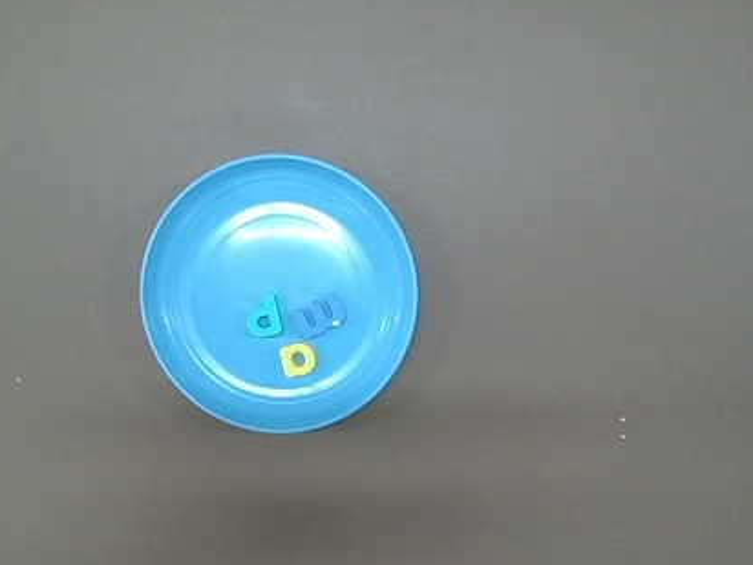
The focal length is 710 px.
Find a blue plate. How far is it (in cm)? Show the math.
Position in the image: (214, 245)
Endpoints: (139, 293), (417, 293)
Size in the image = 417 - 139 = 278 px
True size ≈ 19.7 cm
Distance from the camera = focal length * true size / size in the image = 710 * 19.7 / 278 = 50.3 cm
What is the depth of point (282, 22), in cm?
49.2
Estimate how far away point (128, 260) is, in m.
0.522
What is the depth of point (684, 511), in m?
0.557
